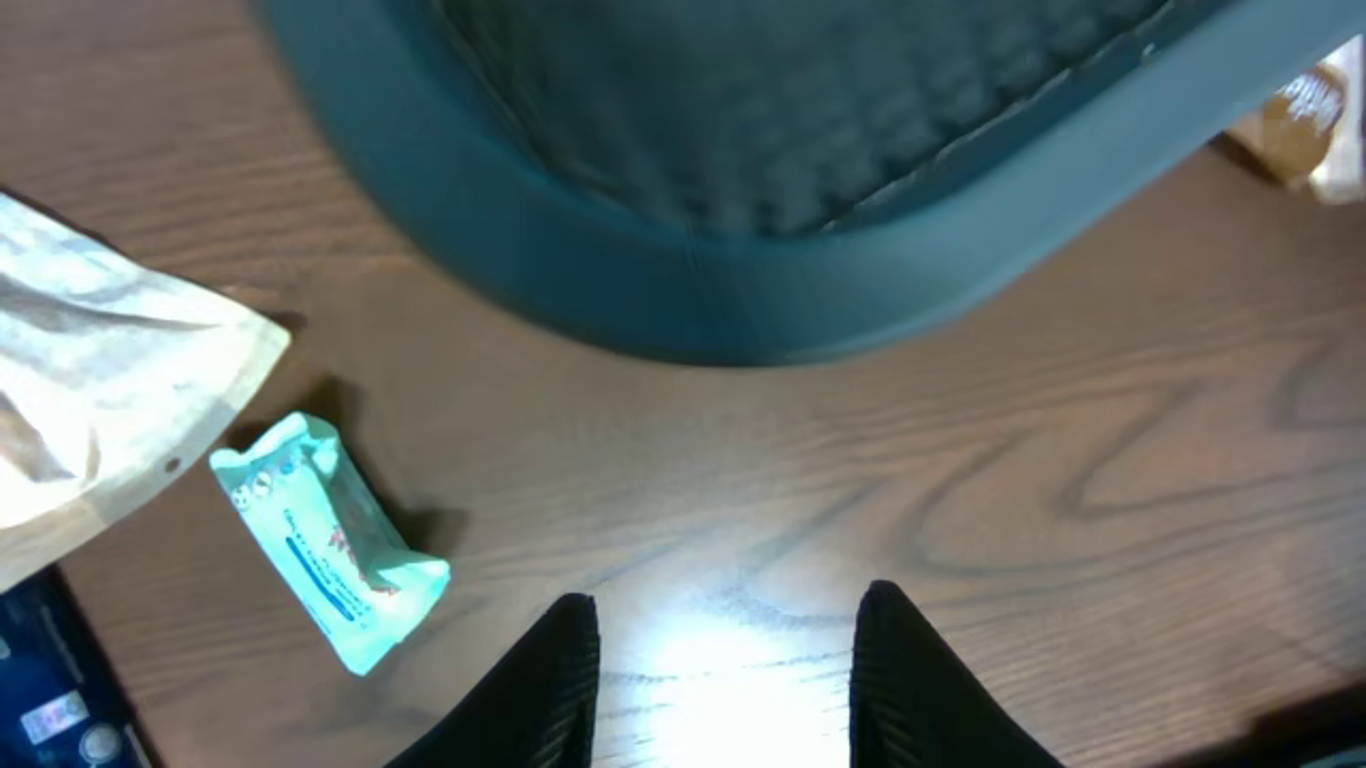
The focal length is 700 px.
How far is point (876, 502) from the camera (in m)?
0.381
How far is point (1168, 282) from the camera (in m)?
0.398
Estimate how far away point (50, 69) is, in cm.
35.8
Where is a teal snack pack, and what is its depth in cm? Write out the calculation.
Pixel: (368, 585)
Opposite edges: (267, 433), (409, 633)
Span in the image = √((409 - 267)² + (633 - 433)²) = 245 px
Physical span ≈ 11.8 cm
Distance from the camera = focal length × physical span / span in the image = 700 × 11.8 / 245 = 33.7 cm
